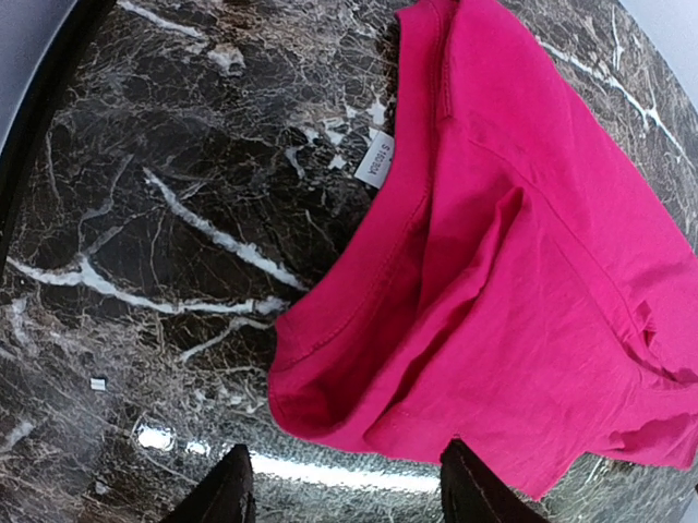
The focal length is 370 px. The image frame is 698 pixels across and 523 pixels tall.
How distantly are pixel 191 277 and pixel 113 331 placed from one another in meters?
0.04

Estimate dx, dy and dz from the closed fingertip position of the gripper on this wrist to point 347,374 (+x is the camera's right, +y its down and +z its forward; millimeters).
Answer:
(1, -10, 52)

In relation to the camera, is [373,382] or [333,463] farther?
[333,463]

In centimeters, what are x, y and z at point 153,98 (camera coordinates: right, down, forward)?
(-7.3, -6.5, 12.5)

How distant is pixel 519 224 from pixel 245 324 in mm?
123

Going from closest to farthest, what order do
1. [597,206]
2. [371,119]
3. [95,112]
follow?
1. [95,112]
2. [371,119]
3. [597,206]

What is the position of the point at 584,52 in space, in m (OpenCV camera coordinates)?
(0.167, -0.143, 0.189)

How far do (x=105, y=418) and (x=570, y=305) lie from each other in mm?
233

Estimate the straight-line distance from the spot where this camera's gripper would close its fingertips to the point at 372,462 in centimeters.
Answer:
8.9

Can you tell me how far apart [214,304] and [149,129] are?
0.242 ft

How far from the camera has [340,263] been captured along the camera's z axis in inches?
5.60

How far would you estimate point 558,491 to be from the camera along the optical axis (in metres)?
0.22

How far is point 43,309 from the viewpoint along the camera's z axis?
0.390 feet

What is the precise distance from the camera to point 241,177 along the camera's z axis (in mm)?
139

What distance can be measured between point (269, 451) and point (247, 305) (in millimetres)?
69

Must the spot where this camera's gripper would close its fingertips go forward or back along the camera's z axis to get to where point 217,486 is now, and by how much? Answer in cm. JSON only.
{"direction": "back", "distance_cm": 2.6}

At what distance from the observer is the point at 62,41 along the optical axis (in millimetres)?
109

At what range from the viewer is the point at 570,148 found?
6.66 inches

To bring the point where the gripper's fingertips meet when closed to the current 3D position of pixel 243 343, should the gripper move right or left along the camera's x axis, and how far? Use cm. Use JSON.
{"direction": "left", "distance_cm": 4.1}

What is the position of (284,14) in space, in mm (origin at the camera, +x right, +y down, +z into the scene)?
(-24, -107, 136)

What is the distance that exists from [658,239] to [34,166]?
38.8cm

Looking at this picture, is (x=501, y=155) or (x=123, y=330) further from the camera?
(x=501, y=155)

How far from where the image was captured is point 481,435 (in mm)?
163

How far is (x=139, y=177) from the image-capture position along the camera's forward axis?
12.7cm

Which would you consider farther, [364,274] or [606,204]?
[606,204]

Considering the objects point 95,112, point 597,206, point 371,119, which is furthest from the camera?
point 597,206

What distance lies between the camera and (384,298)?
0.15 meters
